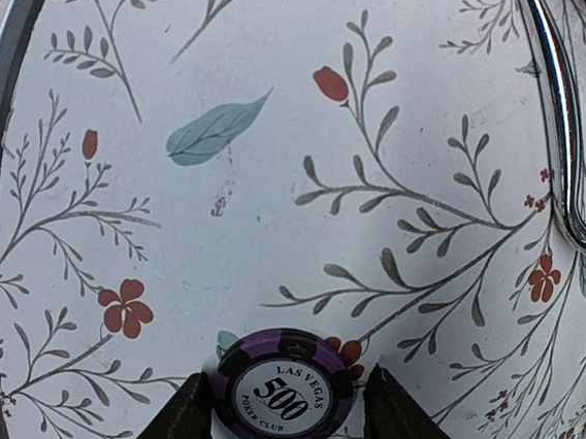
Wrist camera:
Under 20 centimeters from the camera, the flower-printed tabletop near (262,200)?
Yep.
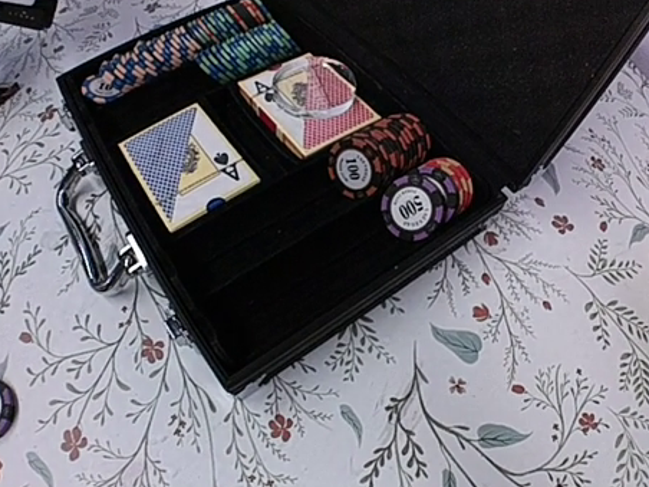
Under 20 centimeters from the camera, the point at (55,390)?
Nope.
